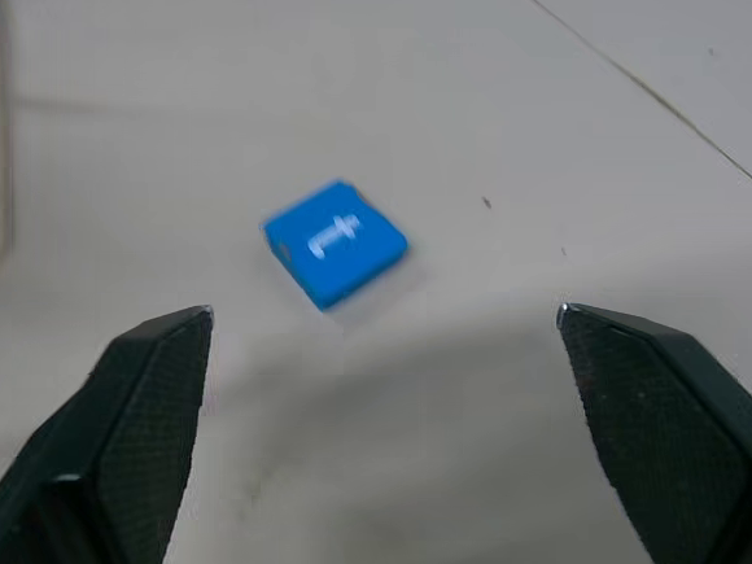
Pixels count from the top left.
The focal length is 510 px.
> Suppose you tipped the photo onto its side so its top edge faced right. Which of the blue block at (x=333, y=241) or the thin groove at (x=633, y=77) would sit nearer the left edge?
The blue block.
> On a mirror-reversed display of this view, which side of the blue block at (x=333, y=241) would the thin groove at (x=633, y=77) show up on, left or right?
Left.
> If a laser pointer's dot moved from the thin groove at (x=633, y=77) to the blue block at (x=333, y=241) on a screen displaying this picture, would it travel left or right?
Left.
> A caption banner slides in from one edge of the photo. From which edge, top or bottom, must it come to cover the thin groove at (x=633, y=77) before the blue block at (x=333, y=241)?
Top.
